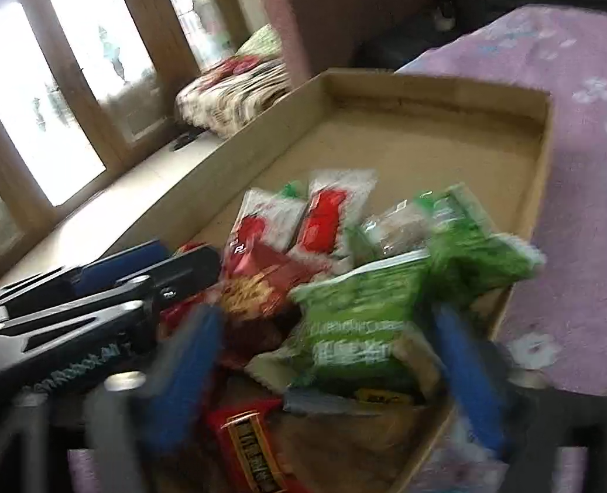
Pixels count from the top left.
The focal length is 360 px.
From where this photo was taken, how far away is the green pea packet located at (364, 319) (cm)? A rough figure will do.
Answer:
Approximately 11 cm.
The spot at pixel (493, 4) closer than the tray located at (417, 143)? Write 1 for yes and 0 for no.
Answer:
0
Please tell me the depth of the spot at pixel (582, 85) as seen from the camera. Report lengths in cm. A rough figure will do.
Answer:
Approximately 24 cm.
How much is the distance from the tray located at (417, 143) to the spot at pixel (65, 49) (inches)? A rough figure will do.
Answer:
Approximately 114 in.
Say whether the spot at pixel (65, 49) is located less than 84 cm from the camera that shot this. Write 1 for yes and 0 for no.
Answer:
0
